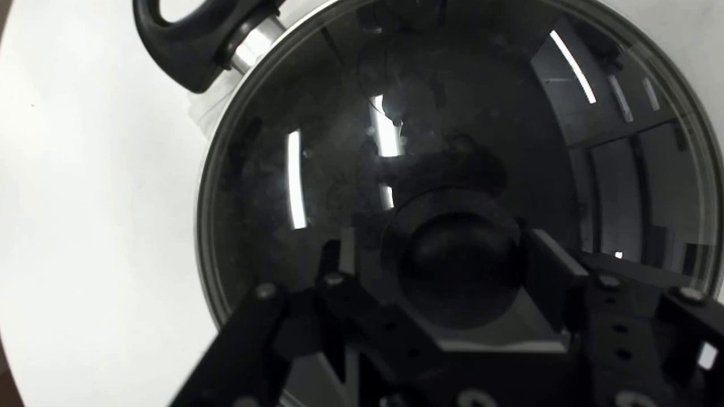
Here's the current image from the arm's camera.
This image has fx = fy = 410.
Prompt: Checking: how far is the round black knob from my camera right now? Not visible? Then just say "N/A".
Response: Around 6.2 inches.

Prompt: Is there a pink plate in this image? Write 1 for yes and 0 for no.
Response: 0

